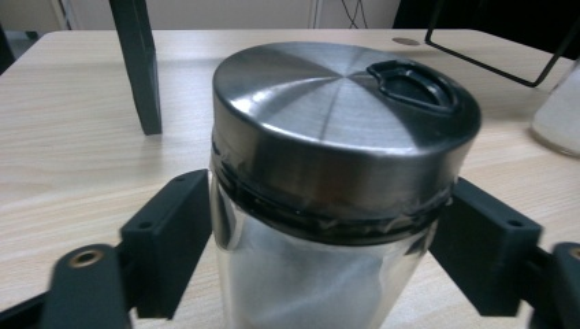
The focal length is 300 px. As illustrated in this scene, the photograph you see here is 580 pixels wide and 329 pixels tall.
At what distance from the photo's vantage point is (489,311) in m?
0.072

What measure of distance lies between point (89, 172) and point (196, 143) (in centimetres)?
7.6

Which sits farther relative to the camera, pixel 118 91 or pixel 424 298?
pixel 118 91

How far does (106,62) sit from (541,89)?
22.57 inches

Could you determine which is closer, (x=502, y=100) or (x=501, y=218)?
(x=501, y=218)

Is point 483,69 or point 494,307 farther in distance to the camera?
point 483,69

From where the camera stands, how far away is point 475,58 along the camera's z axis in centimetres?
49.6

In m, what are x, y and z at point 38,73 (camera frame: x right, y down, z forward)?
(-0.277, -0.101, 0.326)

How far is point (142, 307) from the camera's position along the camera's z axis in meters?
0.068

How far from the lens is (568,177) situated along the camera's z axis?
24.7 cm

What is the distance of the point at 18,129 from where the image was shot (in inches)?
9.36

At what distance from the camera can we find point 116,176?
202 mm

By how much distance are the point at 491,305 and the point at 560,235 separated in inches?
6.94

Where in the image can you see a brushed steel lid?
(342,137)

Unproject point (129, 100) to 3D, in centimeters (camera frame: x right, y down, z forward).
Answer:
(-15.7, -6.3, 28.9)

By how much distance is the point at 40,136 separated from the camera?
232mm

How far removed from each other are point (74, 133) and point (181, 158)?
96 mm

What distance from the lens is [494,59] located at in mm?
495
